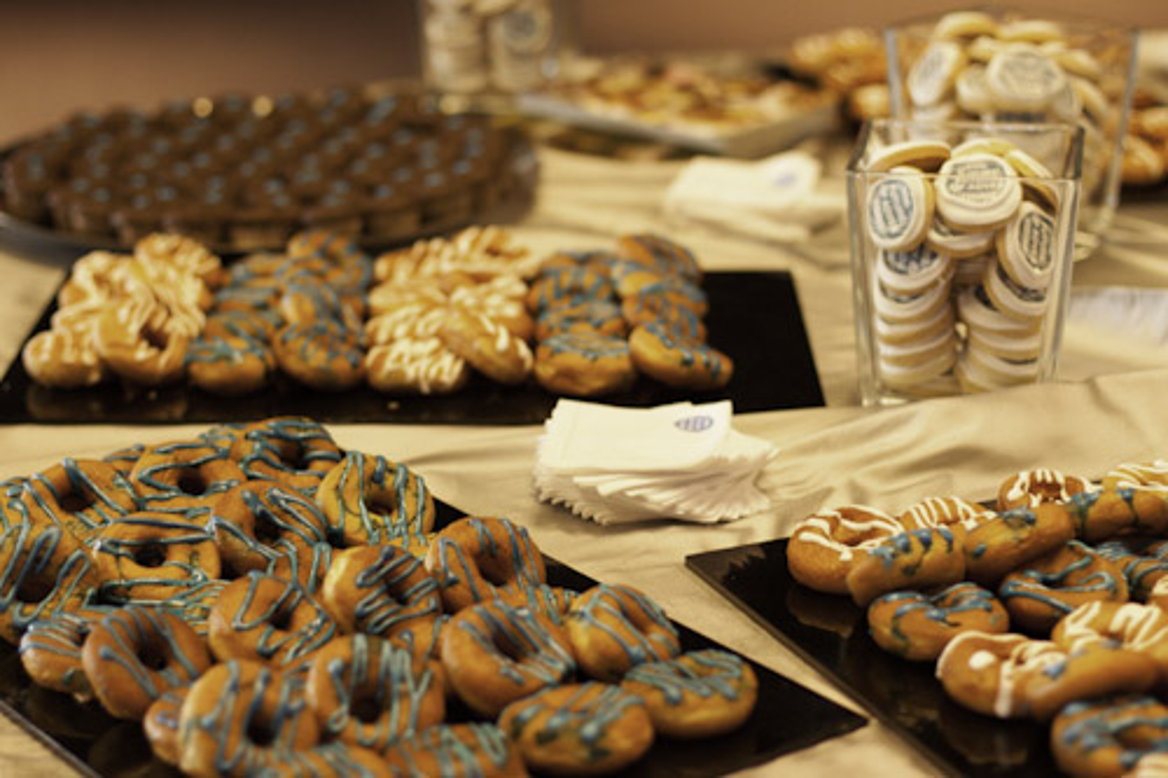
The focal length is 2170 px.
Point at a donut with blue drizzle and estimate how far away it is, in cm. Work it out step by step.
Location: (580, 730)
Opposite edges: (501, 727), (652, 730)
Size in pixels = sqrt((652 - 501)^2 + (730 - 727)^2) = 151 px
Real size: about 7.1 cm
Distance from the camera = focal length * real size / size in pixels = 2170 * 7.1 / 151 = 102.0 cm
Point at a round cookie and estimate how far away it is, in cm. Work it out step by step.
Location: (900, 209)
Opposite edges: (891, 251), (907, 169)
Size in pixels = sqrt((907 - 891)^2 + (251 - 169)^2) = 84 px
Real size: about 5.0 cm
Distance from the camera = focal length * real size / size in pixels = 2170 * 5.0 / 84 = 129.2 cm
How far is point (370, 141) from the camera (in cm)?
191.2
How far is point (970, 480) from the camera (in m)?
1.298
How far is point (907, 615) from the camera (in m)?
1.084
